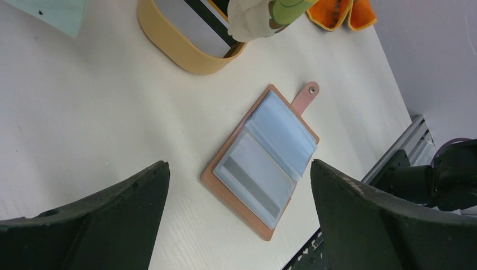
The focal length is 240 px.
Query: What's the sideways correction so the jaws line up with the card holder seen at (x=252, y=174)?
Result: Right by 0.5 inches
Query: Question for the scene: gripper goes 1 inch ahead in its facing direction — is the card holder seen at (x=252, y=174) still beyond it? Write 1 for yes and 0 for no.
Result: 1
